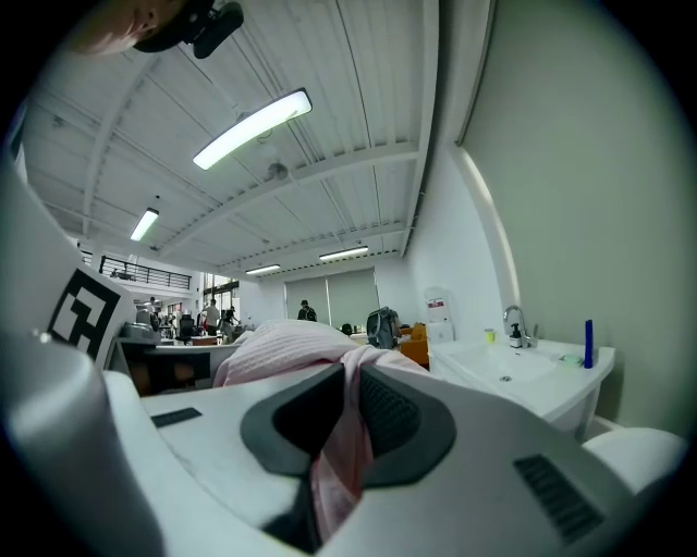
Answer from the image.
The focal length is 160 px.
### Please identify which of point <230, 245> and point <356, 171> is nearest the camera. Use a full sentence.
Depth-wise, of point <230, 245> and point <356, 171>, the nearer is point <356, 171>.

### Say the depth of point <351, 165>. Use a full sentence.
The distance from the camera to point <351, 165> is 1.59 meters.

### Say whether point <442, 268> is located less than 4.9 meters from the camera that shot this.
Yes

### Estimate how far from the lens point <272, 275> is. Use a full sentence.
Point <272, 275> lies at roughly 5.36 meters from the camera.

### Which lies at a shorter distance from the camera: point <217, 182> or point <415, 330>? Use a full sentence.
Of point <217, 182> and point <415, 330>, the lower depth value goes to point <217, 182>.

